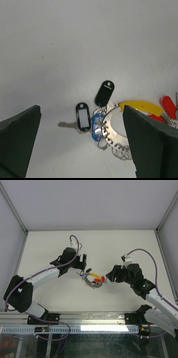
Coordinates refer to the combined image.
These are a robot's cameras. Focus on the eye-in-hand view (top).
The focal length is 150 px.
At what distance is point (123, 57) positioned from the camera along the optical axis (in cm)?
26.2

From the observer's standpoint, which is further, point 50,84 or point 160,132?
point 50,84

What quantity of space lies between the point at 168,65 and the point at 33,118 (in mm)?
260

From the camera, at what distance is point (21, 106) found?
0.227 metres

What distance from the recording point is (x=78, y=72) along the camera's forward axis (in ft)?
0.808

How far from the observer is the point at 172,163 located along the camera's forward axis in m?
0.069

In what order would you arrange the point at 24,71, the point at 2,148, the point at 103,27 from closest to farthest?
the point at 2,148, the point at 24,71, the point at 103,27

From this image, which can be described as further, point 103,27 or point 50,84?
point 103,27

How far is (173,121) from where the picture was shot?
27.5 cm

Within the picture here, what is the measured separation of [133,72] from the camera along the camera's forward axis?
10.42 inches

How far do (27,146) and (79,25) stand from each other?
21.0 cm

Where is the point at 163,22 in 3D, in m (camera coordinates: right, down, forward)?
(0.141, -0.126, 0.280)

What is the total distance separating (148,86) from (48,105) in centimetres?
18.0

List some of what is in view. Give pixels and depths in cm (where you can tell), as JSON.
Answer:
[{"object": "ring", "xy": [113, 128]}, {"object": "blue tag", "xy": [96, 125], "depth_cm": 24.6}, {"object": "red tag", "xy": [167, 106], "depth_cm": 26.9}]

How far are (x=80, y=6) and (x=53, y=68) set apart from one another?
11.8 cm

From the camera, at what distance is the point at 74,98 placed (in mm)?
243

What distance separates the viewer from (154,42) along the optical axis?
27.5cm

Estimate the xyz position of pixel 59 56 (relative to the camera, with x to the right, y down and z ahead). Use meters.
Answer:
(-0.050, -0.055, 0.242)
